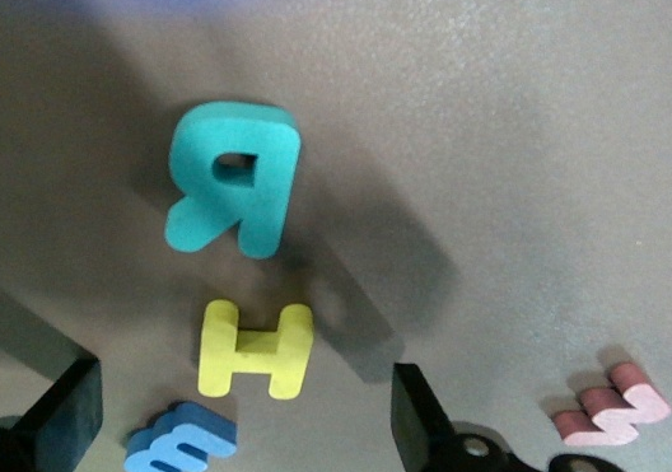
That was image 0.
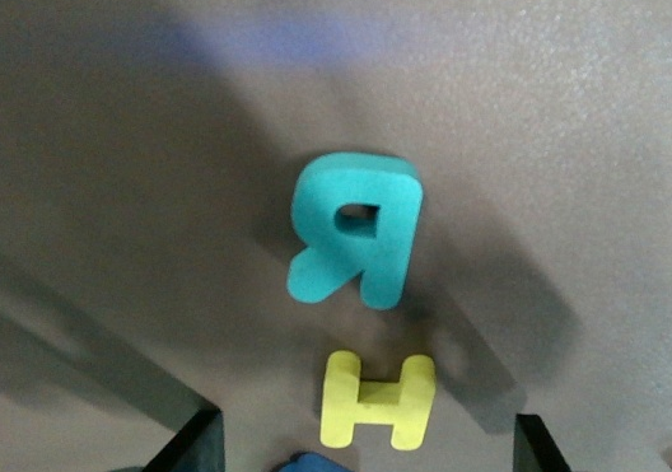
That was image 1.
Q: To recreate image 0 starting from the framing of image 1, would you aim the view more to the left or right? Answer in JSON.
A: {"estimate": "right"}
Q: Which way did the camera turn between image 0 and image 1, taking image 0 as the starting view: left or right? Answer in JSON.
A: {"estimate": "left"}
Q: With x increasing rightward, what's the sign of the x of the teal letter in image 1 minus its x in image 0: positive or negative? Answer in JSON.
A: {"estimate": "positive"}
